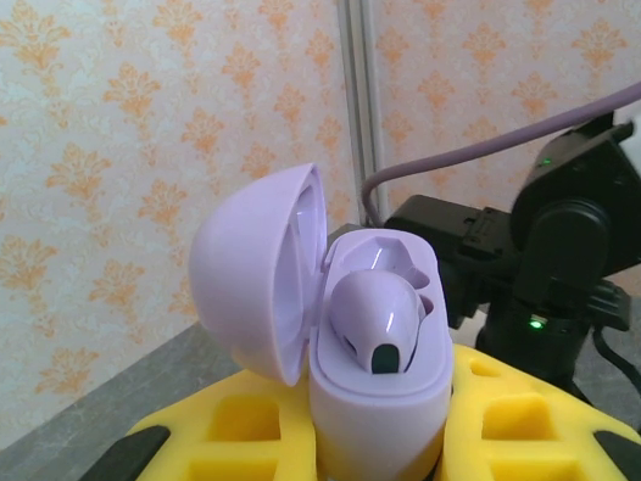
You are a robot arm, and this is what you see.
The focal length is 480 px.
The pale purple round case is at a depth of 58 millimeters.
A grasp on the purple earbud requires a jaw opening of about 13 millimeters.
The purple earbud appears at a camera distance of 61 millimeters.
